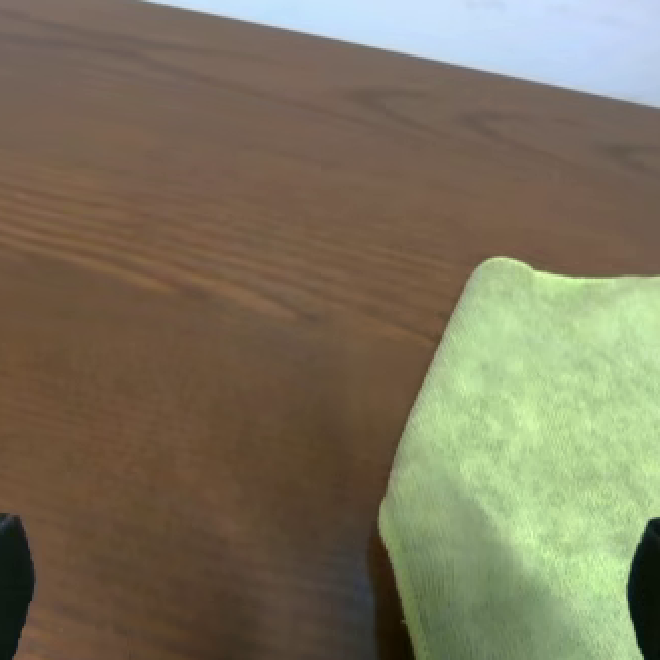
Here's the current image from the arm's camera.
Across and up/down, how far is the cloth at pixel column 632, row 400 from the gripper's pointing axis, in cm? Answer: 14.8 cm to the right, then 10.1 cm down
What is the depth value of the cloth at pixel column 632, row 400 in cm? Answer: Approx. 31.4 cm
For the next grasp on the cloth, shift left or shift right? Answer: Right
